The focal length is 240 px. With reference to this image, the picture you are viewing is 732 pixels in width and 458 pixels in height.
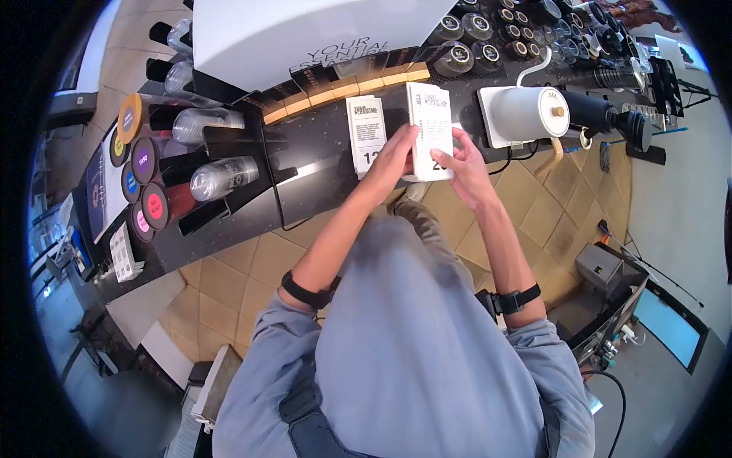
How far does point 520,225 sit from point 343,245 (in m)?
1.801

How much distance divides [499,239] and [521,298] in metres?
0.112

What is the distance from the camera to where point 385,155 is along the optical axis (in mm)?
317

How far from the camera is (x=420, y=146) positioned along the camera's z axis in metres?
0.349

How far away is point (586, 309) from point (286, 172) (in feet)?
8.369

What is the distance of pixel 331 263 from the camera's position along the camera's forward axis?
352 mm

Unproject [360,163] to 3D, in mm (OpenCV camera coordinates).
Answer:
(-48, -132, 438)

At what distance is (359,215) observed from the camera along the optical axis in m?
0.345

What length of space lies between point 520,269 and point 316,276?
1.093 feet

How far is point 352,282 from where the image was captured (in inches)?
14.07

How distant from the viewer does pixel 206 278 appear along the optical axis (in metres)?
1.447

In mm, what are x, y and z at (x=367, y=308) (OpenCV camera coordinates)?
(-23, 99, 291)

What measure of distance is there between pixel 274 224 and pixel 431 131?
401mm

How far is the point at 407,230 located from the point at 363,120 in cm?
24.8

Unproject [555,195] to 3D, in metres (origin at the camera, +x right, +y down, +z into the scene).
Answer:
(1.415, -0.308, 1.579)

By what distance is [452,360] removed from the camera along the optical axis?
0.700 feet

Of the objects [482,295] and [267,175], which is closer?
[482,295]

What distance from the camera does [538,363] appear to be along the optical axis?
0.235m

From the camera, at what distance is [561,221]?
1.715 m
